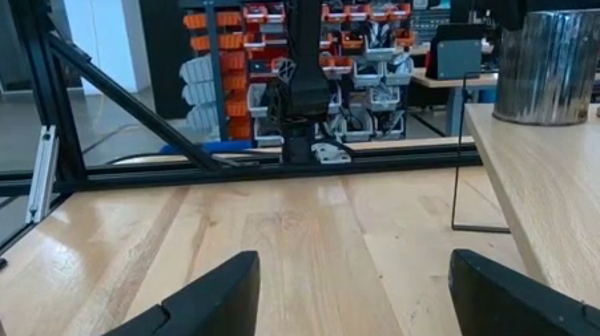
Estimate the vertical offset, in the gripper's frame, from the end-effector axis to the grey metal cup at [551, 51].
1.7 inches up
Measure the sideways offset of the grey metal cup at [551, 51] from the jaws.
7.0 inches to the right
What is the projected distance from the fingertips to the grey metal cup at [551, 51] along the approach direction?
About 10.1 inches
